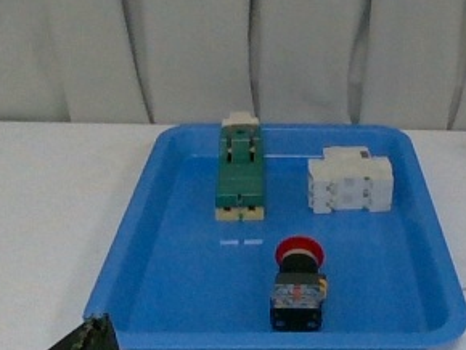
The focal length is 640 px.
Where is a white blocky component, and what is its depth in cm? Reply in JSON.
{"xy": [349, 179], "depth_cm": 59.1}
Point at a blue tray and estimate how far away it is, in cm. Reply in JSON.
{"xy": [185, 280], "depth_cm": 51.1}
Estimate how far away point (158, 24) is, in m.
0.664
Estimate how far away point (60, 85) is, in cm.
71.6
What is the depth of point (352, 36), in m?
0.670
